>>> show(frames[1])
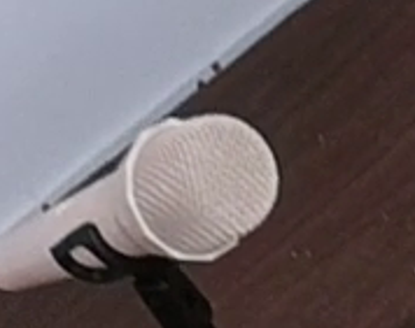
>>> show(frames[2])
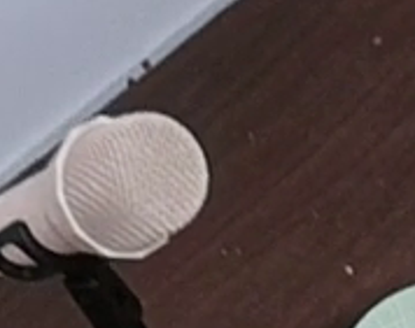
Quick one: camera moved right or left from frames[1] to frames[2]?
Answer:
Right
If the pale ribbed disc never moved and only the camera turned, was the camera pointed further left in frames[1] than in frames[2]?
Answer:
Yes
